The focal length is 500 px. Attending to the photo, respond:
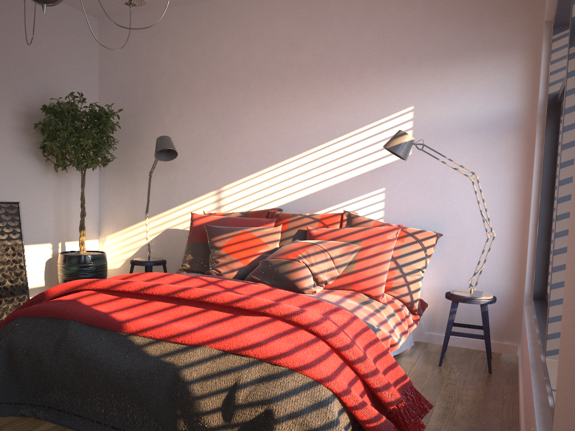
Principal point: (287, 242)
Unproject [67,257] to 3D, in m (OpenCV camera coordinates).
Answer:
(-2.00, 0.13, 4.51)

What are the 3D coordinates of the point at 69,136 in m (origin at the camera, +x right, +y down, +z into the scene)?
(-1.86, -0.91, 4.24)

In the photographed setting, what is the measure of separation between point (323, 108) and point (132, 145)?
209 cm

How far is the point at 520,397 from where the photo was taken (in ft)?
8.81

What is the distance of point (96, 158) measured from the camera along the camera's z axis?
4.58 m

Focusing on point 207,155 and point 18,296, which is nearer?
point 18,296

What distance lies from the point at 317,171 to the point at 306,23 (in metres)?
1.26

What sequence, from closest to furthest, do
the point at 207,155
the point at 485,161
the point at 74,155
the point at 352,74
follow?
the point at 485,161, the point at 352,74, the point at 74,155, the point at 207,155

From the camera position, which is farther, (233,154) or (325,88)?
(233,154)

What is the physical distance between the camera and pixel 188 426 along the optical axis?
6.94 ft

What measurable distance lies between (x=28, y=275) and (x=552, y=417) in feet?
14.5

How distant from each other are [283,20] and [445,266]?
2.51m

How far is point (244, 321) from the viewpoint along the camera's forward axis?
2.28 m

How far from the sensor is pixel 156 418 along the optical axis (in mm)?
2173

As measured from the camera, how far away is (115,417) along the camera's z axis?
7.48 feet

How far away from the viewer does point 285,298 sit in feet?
8.57

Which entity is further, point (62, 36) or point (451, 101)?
point (62, 36)

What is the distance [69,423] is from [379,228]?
228 centimetres

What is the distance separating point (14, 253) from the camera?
422 cm

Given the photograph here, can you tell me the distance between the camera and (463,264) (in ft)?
12.6

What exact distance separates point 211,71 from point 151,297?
8.97 feet

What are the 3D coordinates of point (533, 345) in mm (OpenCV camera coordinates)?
(1229, 516, 2487)

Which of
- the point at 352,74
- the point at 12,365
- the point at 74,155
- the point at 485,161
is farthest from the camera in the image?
the point at 74,155
